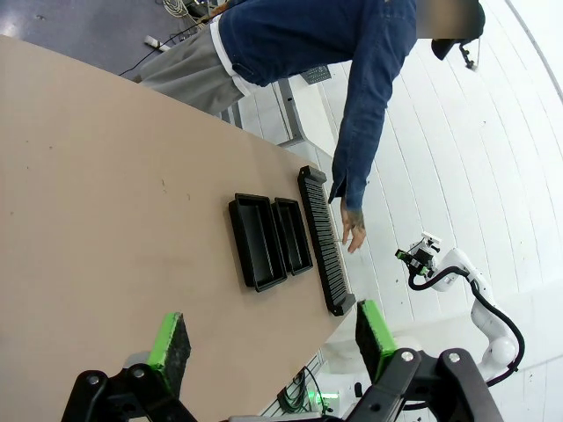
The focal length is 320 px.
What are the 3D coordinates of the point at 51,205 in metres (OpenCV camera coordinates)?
(-0.247, -0.011, 0.281)

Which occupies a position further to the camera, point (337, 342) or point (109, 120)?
point (337, 342)

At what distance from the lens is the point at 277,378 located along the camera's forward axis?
1.915ft

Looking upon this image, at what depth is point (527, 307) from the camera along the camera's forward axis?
1.48m

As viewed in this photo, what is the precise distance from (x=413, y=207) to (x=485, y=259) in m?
0.58

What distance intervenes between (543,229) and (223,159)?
1.96 metres

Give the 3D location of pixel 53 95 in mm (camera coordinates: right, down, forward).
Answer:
(-279, -148, 300)

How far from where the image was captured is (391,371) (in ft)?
0.28

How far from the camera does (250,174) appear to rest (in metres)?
0.71

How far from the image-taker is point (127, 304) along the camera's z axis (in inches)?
13.45

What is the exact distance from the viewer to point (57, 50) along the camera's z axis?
1.16 meters

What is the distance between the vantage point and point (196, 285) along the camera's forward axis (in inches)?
18.27

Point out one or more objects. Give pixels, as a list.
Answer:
- trays [258,242]

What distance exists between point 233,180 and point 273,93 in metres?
2.02

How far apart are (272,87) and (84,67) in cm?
227.4

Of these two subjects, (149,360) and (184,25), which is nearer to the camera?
(149,360)

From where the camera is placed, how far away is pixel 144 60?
5.773 feet

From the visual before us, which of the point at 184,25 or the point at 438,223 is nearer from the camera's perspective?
the point at 438,223
